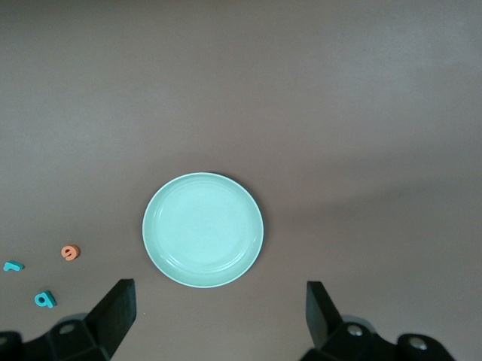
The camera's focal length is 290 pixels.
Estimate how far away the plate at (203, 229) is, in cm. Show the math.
True size ≈ 19.7 cm
Opposite edges: (142, 230), (263, 230)
Apparent size = 263 - 142 = 121 px
Depth = focal length · true size / apparent size = 290 · 19.7 / 121 = 47.2 cm
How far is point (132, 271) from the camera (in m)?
0.512
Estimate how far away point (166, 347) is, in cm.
54.0
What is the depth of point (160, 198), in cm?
47.4
